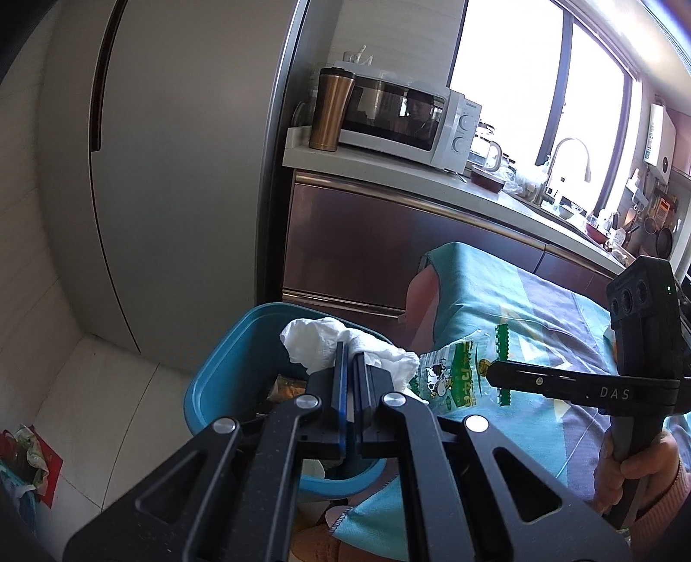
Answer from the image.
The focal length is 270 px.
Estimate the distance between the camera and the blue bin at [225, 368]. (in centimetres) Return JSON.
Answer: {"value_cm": 25.5}
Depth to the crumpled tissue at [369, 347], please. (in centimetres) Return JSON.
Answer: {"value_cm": 12.1}
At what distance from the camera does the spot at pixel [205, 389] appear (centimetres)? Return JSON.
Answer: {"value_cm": 21.5}
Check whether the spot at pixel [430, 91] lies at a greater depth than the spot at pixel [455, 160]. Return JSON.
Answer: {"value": false}
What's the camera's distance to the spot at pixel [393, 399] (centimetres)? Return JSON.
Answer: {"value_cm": 8.0}
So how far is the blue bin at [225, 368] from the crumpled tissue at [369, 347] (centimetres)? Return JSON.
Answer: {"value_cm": 20.5}
